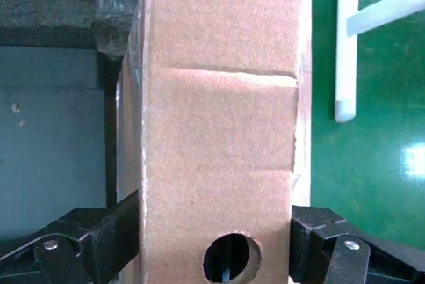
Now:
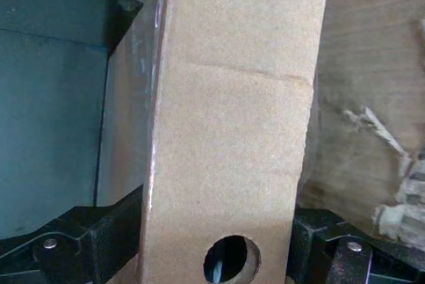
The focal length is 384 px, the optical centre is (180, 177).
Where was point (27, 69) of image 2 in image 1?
[50, 111]
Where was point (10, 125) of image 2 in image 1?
[42, 150]
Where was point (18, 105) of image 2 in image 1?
[45, 136]
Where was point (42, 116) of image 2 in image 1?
[63, 142]
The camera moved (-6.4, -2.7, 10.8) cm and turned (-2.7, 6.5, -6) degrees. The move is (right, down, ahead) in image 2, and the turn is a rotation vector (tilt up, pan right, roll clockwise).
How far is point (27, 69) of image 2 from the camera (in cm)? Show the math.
In image 1: (50, 111)
Lens distortion: small
Without the rotation = (50, 111) rotated by (2.7, -6.5, 6) degrees = (7, 72)
Shift in x = 7 - 27 = -20 px
Pixels from centre = 7 - 180 = -173 px
Depth = (focal length * move right - pixels from centre * move ahead) / shift = (384 * (-6.4) - (-173) * 10.8) / (-20) = (-2457.6 - (-1868.4)) / (-20) = -589.2 / (-20) = 29.5 cm
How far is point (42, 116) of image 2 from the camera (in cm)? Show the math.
In image 1: (63, 142)
Lens distortion: small
Without the rotation = (63, 142) rotated by (2.7, -6.5, 6) degrees = (18, 107)
Shift in x = 18 - 42 = -24 px
Pixels from centre = 18 - 180 = -162 px
Depth = (focal length * move right - pixels from centre * move ahead) / shift = (384 * (-6.4) - (-162) * 10.8) / (-24) = (-2457.6 - (-1749.6)) / (-24) = -708 / (-24) = 29.5 cm
